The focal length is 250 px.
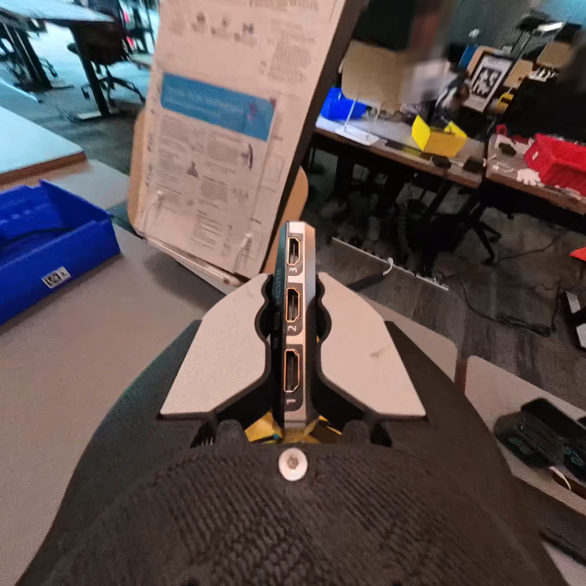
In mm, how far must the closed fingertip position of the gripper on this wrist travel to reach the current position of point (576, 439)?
578

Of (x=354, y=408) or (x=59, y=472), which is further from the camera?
(x=59, y=472)

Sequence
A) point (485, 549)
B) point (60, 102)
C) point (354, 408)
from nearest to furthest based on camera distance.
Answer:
point (485, 549), point (354, 408), point (60, 102)

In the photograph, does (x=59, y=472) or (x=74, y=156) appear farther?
(x=74, y=156)

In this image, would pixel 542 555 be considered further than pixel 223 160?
No

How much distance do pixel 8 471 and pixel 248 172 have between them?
1.714ft

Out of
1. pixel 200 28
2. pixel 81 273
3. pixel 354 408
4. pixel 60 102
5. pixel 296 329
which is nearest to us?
pixel 354 408

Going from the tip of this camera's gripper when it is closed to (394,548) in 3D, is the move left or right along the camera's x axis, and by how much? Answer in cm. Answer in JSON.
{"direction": "right", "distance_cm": 1.6}

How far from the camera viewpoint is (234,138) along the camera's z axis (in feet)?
1.25

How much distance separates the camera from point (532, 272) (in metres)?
2.02

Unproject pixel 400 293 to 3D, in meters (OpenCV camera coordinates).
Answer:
(0.723, 0.001, 1.648)

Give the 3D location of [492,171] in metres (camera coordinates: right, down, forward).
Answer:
(0.938, -0.568, 1.155)

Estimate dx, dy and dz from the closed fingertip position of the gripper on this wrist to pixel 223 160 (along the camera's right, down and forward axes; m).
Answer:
(-0.112, -0.206, 0.253)

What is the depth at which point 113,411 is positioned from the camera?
6.3 centimetres

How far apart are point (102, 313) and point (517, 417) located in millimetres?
778

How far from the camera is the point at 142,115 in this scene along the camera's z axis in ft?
1.40

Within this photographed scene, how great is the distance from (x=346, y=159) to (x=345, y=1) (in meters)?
1.31

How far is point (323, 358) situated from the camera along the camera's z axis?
78mm

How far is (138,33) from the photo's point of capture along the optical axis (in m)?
3.88

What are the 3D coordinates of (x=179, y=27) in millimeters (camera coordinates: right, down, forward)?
(-173, -403, 373)

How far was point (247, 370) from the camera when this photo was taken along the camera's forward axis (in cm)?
7.4

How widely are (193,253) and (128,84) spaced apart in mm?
4222

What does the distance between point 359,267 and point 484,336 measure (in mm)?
871

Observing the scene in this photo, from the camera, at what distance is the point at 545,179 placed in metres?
1.13

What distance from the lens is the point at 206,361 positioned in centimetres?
7.7

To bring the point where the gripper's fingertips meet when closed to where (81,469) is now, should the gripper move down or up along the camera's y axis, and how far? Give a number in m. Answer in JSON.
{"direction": "down", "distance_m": 0.046}

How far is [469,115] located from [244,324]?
104.02 inches
